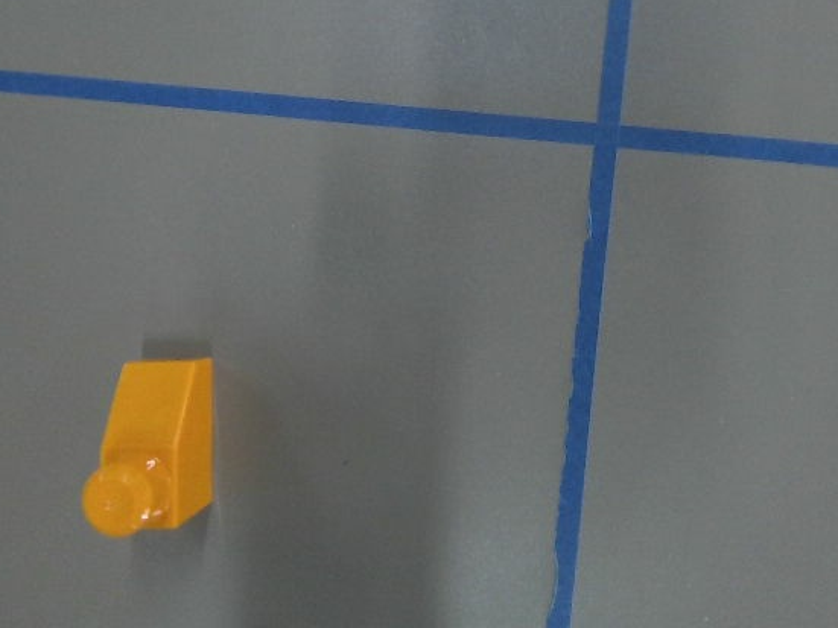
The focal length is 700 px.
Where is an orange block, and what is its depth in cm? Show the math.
Location: (152, 479)
Opposite edges: (147, 362), (147, 528)
Span in pixels = 528 - 362 = 166 px
True span: about 6.7 cm
Depth = focal length * true span / span in pixels = 700 * 6.7 / 166 = 28.3 cm
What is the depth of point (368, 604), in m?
0.303
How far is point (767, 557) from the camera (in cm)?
29.8
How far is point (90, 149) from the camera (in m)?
0.317
